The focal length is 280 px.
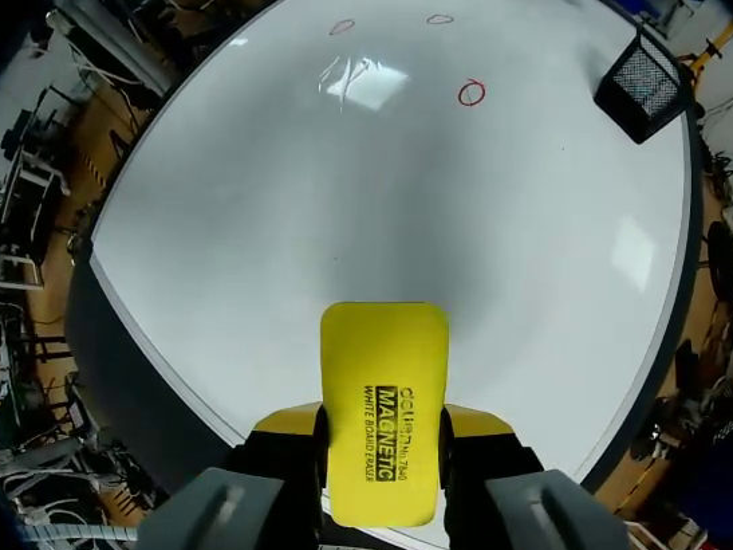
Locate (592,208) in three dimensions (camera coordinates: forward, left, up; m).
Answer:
(0.169, -0.180, 0.056)

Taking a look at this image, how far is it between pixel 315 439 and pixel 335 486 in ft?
0.105

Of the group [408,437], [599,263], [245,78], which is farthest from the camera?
[245,78]

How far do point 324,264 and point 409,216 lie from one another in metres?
0.065

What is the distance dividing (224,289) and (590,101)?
38.2cm

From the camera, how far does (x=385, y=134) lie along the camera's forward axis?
194mm

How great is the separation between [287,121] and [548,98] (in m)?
0.235

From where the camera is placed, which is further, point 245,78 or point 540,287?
point 245,78

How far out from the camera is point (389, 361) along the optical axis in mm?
94

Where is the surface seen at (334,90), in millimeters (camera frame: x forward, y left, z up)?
(204, 30, 158)

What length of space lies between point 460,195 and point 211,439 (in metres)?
0.283

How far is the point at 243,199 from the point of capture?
203mm

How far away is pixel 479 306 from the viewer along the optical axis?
0.174m

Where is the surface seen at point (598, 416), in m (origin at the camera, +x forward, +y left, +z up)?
(0.151, -0.188, -0.115)

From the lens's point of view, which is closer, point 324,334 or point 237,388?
point 324,334

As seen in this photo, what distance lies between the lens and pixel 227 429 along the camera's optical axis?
0.613ft

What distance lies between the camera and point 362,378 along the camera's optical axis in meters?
0.093

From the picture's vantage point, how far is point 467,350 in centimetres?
17.2

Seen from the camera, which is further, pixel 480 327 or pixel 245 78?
pixel 245 78

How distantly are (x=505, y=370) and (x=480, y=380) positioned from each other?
0.019 m

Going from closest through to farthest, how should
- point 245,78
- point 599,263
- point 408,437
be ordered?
point 408,437 → point 599,263 → point 245,78

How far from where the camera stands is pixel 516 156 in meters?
0.180

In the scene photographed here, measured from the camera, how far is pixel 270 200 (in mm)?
199
